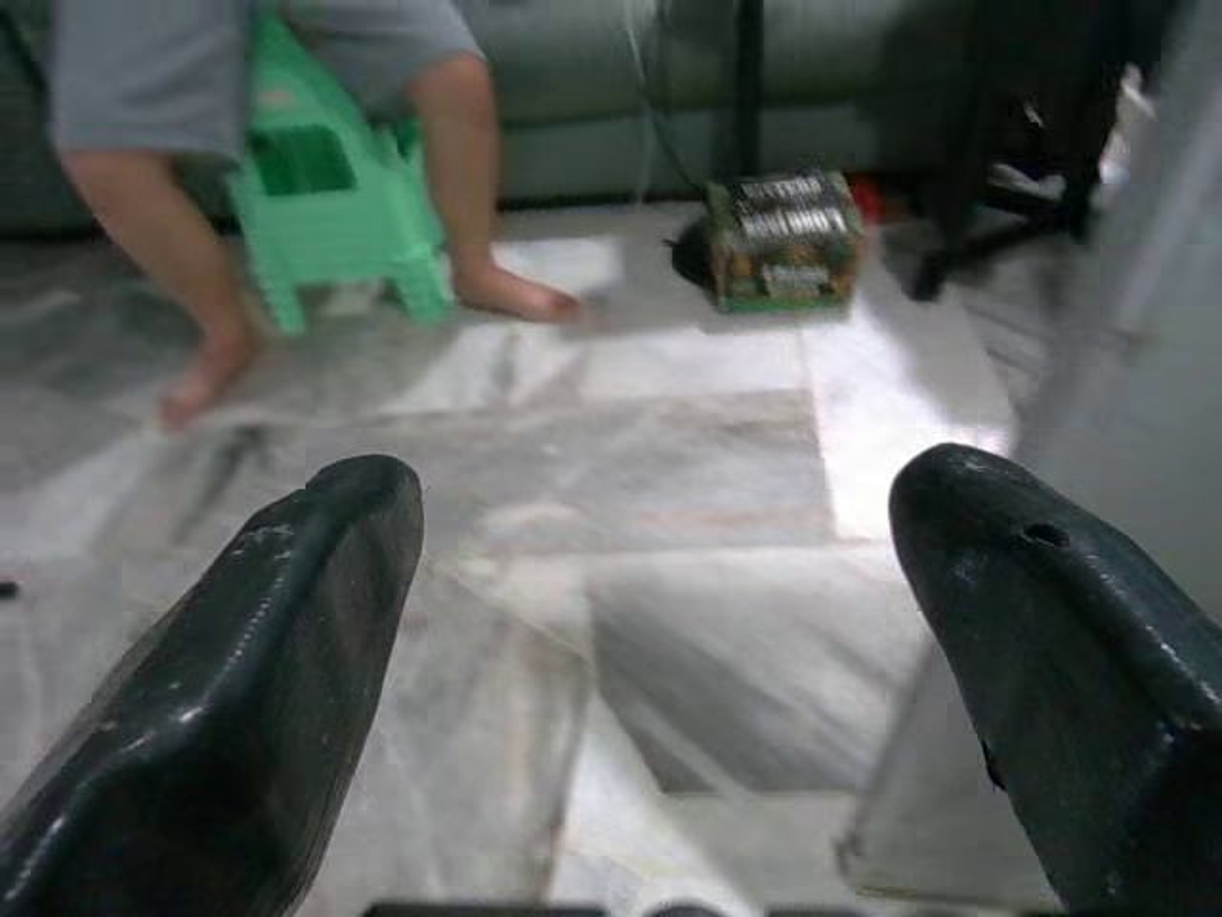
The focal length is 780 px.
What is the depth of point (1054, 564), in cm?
6.8
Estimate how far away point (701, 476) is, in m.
1.049
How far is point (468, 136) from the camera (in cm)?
109.8
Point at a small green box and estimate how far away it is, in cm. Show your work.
Position in the image: (787, 230)
Edge pixels: (713, 247), (864, 236)
Apparent size = √((864 − 713)² + (247 − 236)²) = 151 px
Actual size ≈ 23.0 cm
Distance from the camera = focal length × actual size / apparent size = 780 × 23.0 / 151 = 118.8 cm
